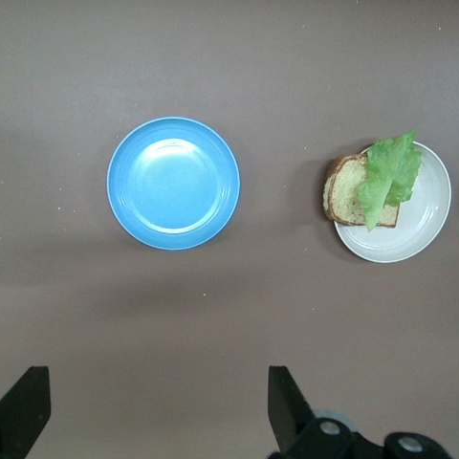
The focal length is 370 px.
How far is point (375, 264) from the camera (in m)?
0.632
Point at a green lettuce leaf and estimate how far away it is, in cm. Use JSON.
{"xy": [394, 158], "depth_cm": 54.3}
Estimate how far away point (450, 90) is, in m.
0.583
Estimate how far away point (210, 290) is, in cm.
61.8
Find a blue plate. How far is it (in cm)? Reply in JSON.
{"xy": [173, 184], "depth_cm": 57.2}
